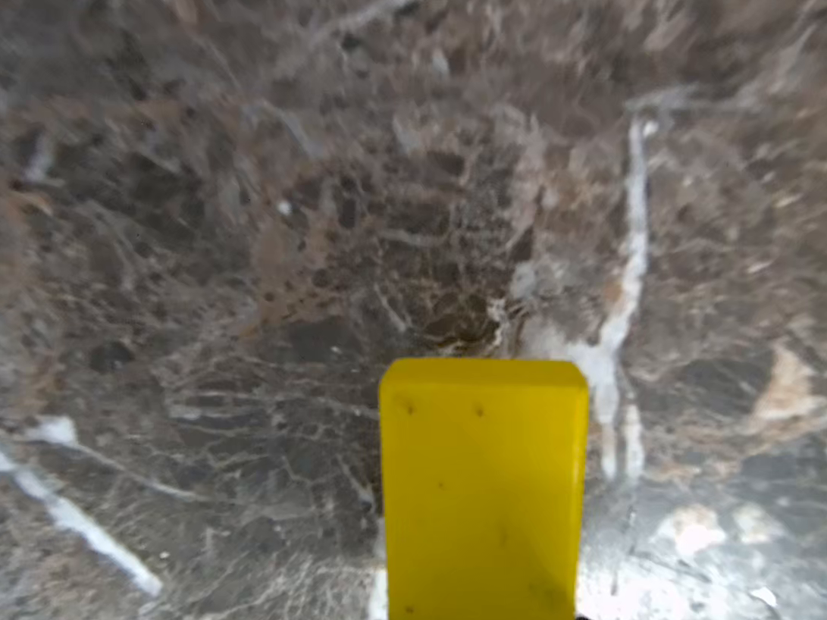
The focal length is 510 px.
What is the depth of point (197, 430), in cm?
11.5
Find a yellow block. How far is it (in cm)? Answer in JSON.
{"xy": [483, 425], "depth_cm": 6.8}
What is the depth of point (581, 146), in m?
0.103
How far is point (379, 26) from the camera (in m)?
0.102
